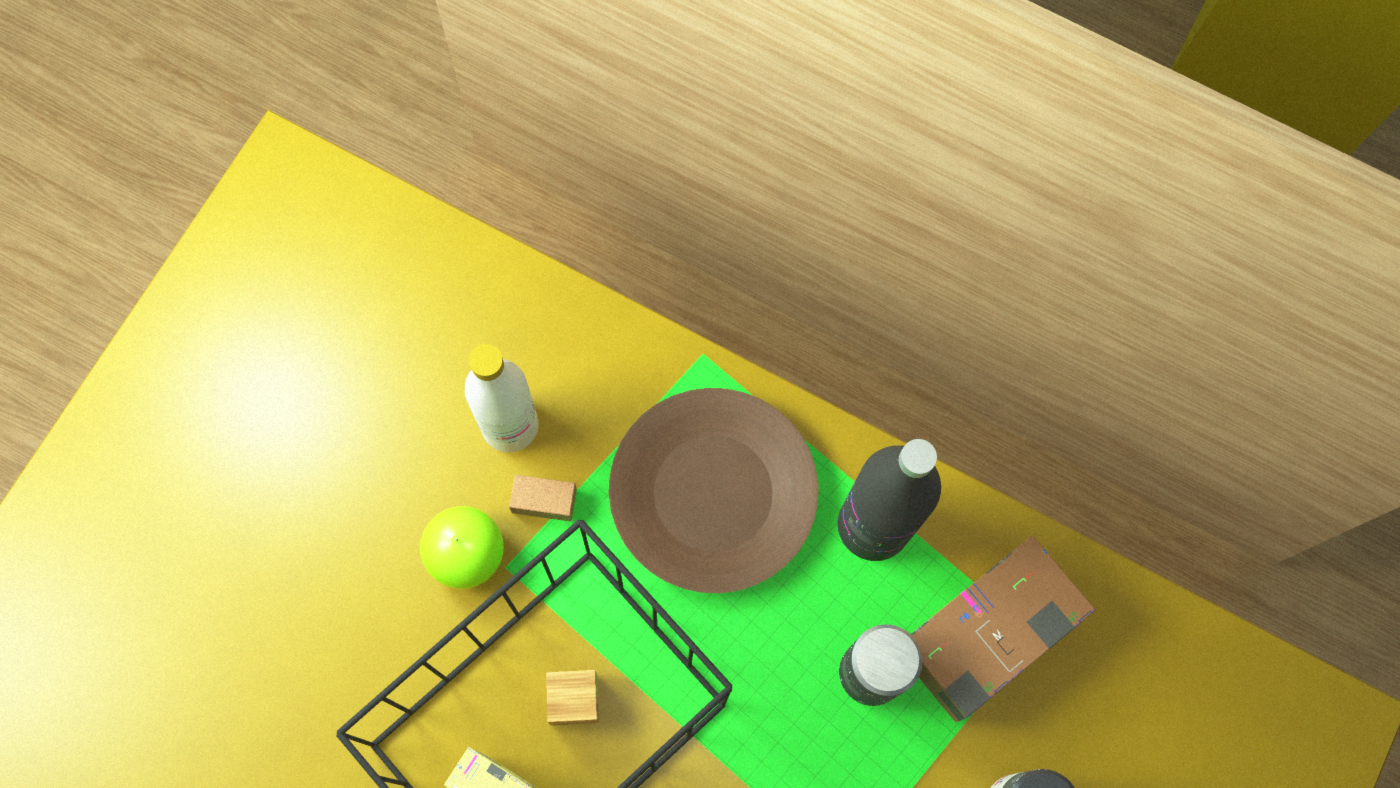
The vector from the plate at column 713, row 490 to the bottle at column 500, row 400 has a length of 0.26 meters.
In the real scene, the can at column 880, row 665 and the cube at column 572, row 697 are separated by 0.30 meters, point to point.
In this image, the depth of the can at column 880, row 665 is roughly 1.48 meters.
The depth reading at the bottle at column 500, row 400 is 1.50 meters.
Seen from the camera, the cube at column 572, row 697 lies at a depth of 1.54 meters.
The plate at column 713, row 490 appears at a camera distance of 1.64 meters.
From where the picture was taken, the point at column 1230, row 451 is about 2.08 meters away.
